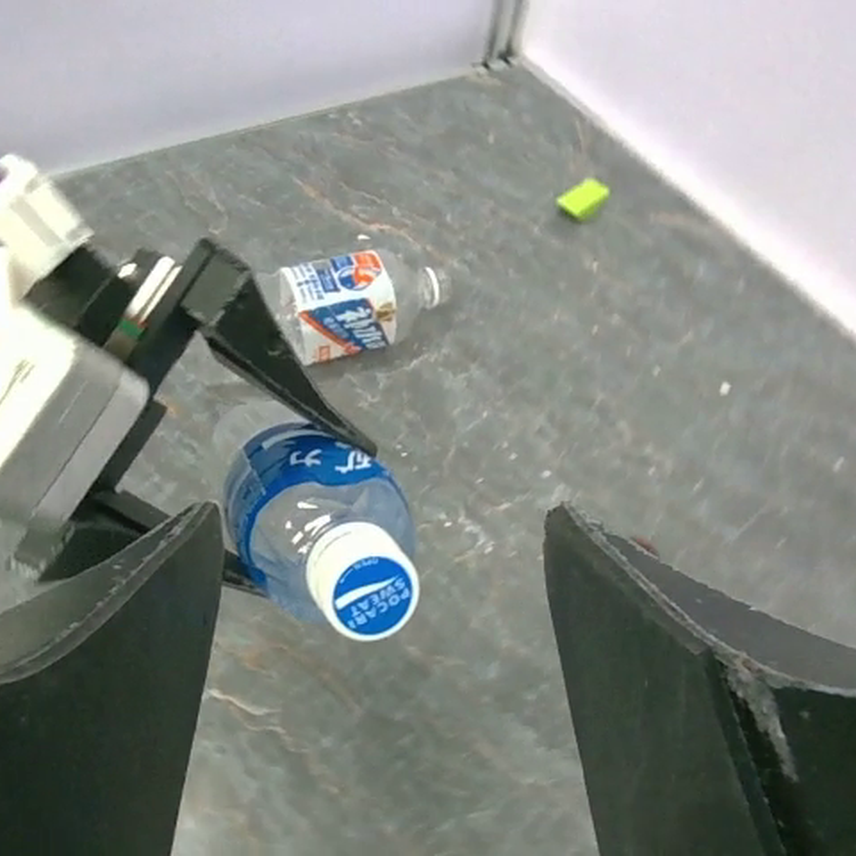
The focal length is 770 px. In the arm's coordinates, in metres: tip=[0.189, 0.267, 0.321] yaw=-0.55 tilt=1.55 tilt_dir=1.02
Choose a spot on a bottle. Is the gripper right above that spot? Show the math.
Bottle: at (318, 512)
Spot straight below the gripper: (321, 832)
Error right in the picture ≈ -0.013 m
Error up in the picture ≈ 0.057 m
Picture right, in the arm's axes = (cos(yaw), sin(yaw)) = (cos(-0.55), sin(-0.55)) = (0.853, -0.523)
Picture up, in the arm's axes = (-sin(yaw), cos(yaw)) = (0.523, 0.853)
Move = error right × picture right + error up × picture up = -0.013 × (0.853, -0.523) + 0.057 × (0.523, 0.853) = (0.019, 0.055) m
Target = tip + move = (0.189, 0.267) + (0.019, 0.055) = (0.208, 0.322) m
Length of the move = √(0.019² + 0.055²) = 0.058 m
Lined up (within 0.02 m)? 0.058 ≥ 0.02, so no
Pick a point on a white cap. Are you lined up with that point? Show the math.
White cap: at (359, 569)
Spot straight below the gripper: (321, 832)
Error right in the picture ≈ 0.000 m
Error up in the picture ≈ 0.026 m
Picture right, in the arm's axes = (cos(yaw), sin(yaw)) = (cos(-0.55), sin(-0.55)) = (0.853, -0.523)
Picture up, in the arm's axes = (-sin(yaw), cos(yaw)) = (0.523, 0.853)
Move = error right × picture right + error up × picture up = 0.000 × (0.853, -0.523) + 0.026 × (0.523, 0.853) = (0.014, 0.022) m
Target = tip + move = (0.189, 0.267) + (0.014, 0.022) = (0.203, 0.289) m
Length of the move = √(0.014² + 0.022²) = 0.026 m
Lined up (within 0.02 m)? 0.026 ≥ 0.02, so no
